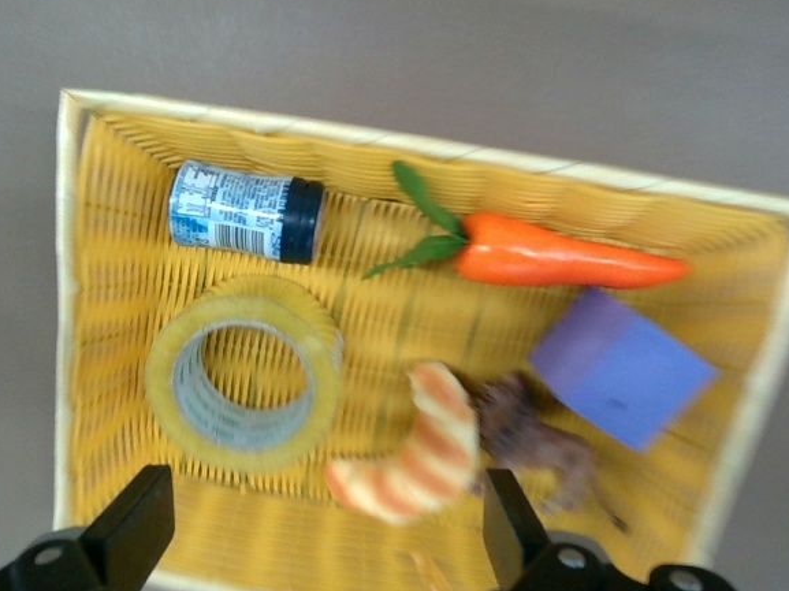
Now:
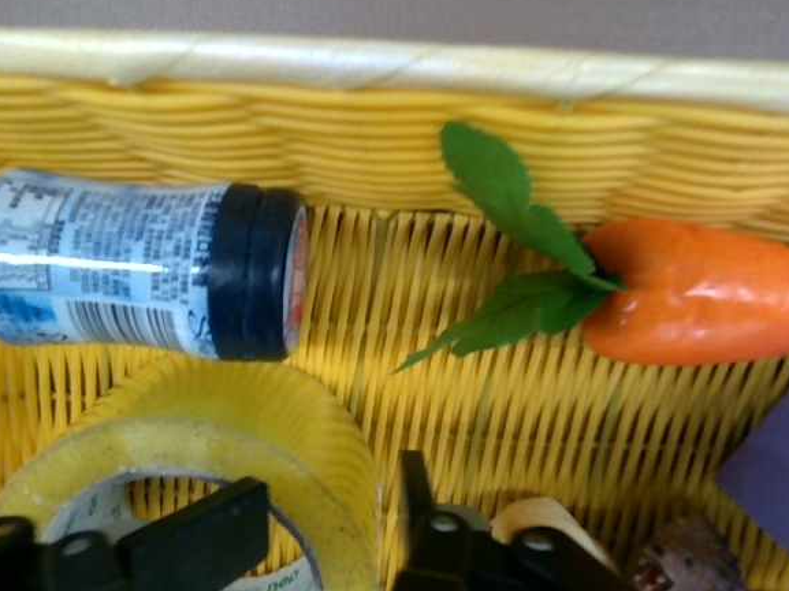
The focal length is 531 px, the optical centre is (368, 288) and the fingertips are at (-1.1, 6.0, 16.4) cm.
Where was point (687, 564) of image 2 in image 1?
[505, 394]
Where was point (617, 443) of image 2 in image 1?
[482, 337]
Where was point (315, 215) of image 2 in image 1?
[329, 196]
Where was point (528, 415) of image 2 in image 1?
[432, 316]
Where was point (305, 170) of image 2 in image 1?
[328, 173]
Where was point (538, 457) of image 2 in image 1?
[437, 341]
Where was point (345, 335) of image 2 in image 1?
[338, 262]
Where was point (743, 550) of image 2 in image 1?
[538, 399]
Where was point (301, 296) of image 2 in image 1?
[319, 236]
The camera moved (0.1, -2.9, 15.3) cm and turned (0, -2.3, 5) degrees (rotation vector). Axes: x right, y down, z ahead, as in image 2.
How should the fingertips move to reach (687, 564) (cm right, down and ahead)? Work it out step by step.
Match in image 1: (505, 394)
Lens distortion: small
With the camera's turn undone = (505, 394) rotated by (0, 2.3, -5) degrees = (537, 382)
Shift in y = 382 − 564 = -182 px
Pixels from centre = 382 − 288 = 94 px
Depth = (focal length × move down − pixels from centre × move ahead) ÷ shift = (531 × (-2.9) − 94 × 15.3) ÷ (-182) = (-1539.9 − 1438.2) ÷ (-182) = -2978.1 ÷ (-182) = 16.4 cm
Right of the camera ≈ 10.0 cm
Down from the camera ≈ 8.6 cm
Offset = (right, down, depth) − fingertips = (10.0, 8.6, 16.4) − (-1.1, 6.0, 16.4) = (11.1, 2.6, 0.0) cm
If I closed now, would that point be between the fingertips? no
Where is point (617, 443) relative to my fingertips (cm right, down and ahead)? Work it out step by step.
Match in image 1: (482, 337)
Lens distortion: small
With the camera's turn undone = (482, 337) rotated by (0, 2.3, -5) degrees = (508, 326)
Shift in y = 326 − 443 = -117 px
Pixels from centre = 326 − 288 = 38 px
Depth = (focal length × move down − pixels from centre × move ahead) ÷ shift = (531 × (-2.9) − 38 × 15.3) ÷ (-117) = (-1539.9 − 581.4) ÷ (-117) = -2121.3 ÷ (-117) = 18.1 cm
Right of the camera ≈ 8.6 cm
Down from the camera ≈ 5.4 cm
Offset = (right, down, depth) − fingertips = (8.6, 5.4, 18.1) − (-1.1, 6.0, 16.4) = (9.7, -0.6, 1.7) cm
If I closed now, would that point be between the fingertips? no
